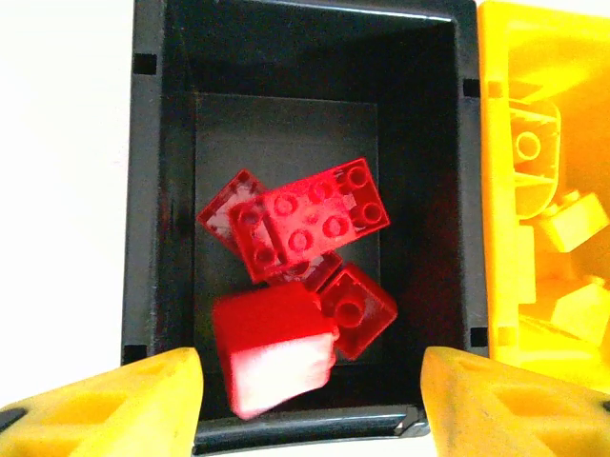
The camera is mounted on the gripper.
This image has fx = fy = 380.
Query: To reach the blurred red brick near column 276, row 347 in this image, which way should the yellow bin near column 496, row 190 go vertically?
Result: Down
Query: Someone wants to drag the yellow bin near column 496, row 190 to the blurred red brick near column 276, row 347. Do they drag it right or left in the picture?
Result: Left
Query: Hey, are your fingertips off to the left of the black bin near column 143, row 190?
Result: No
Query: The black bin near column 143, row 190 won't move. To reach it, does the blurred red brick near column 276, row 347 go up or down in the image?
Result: Up
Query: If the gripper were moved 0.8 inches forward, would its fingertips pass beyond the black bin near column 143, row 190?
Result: No
